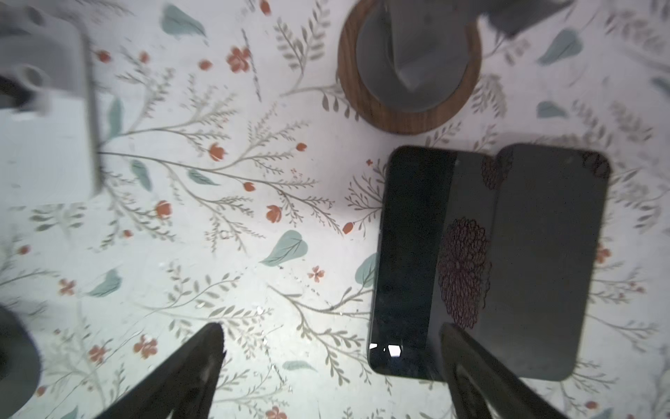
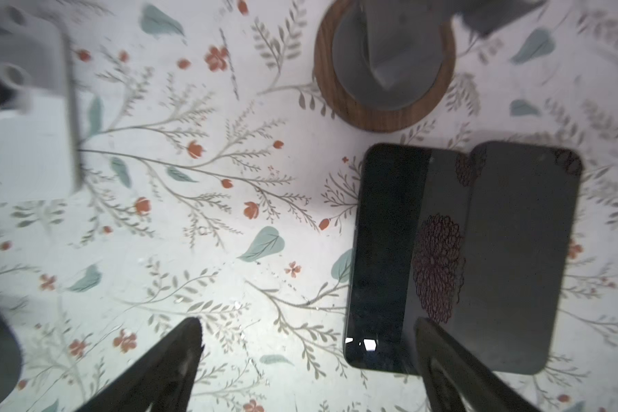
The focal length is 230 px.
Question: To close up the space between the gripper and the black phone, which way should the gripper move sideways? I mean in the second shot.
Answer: right

